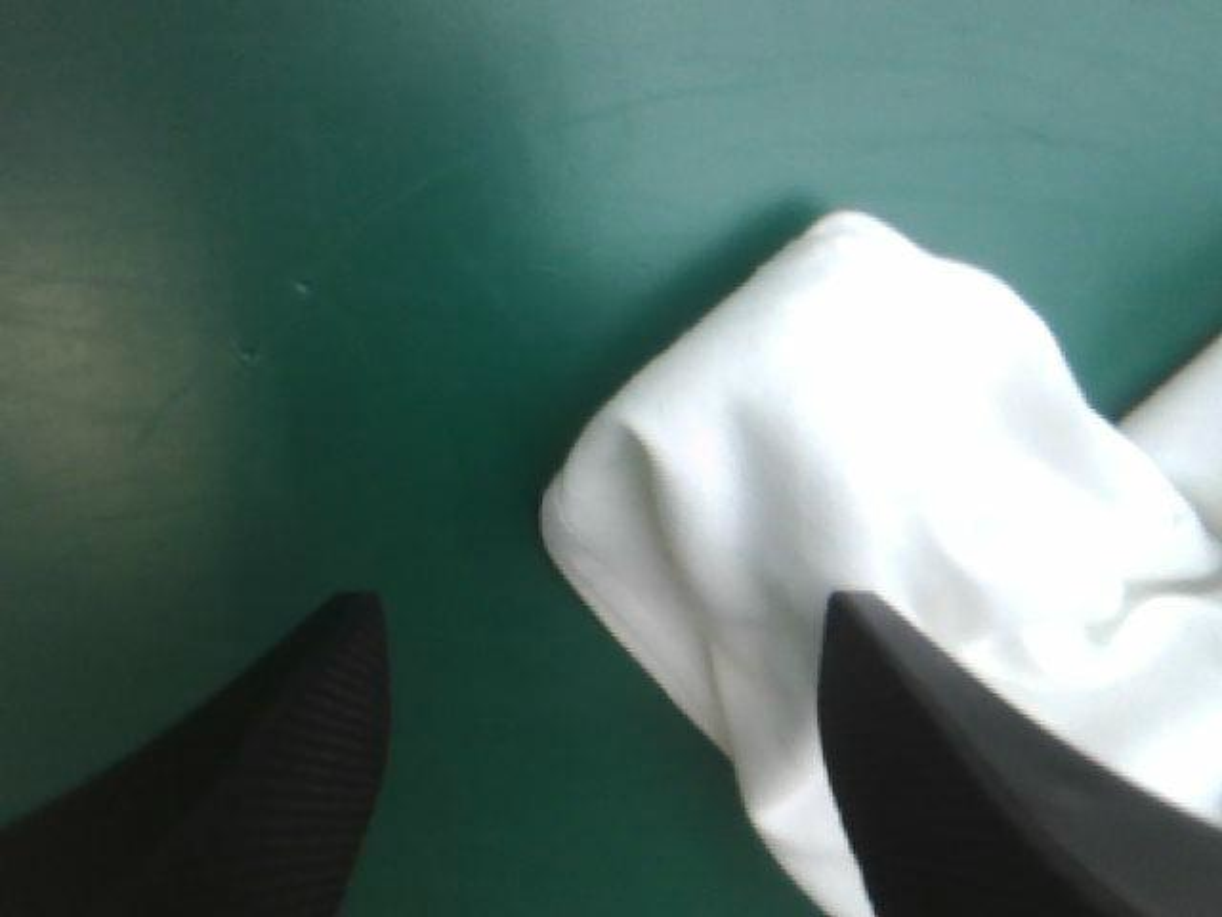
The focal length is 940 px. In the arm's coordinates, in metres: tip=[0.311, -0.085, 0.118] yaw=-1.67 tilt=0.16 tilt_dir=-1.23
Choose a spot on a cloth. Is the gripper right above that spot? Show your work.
Cloth: pixel (1033, 558)
Going straight down, the gripper lands at: (581, 545)
Offset right in the image ~ 0.075 m
Offset up in the image ~ -0.008 m
Image right, in the arm's axes = (cos(yaw), sin(yaw)) = (cos(-1.67), sin(-1.67)) = (-0.099, -0.995)
Image up, in the arm's axes = (-sin(yaw), cos(yaw)) = (0.995, -0.099)
Move = offset right * image right + offset up * image up = 0.075 * (-0.099, -0.995) + (-0.008) * (0.995, -0.099) = (-0.015, -0.074) m
Target = tip + move = (0.311, -0.085) + (-0.015, -0.074) = (0.296, -0.159) m
Length of the move = sqrt((-0.015)**2 + (-0.074)**2) = 0.076 m
Lined up (within 0.02 m)? 0.076 >= 0.02, so no
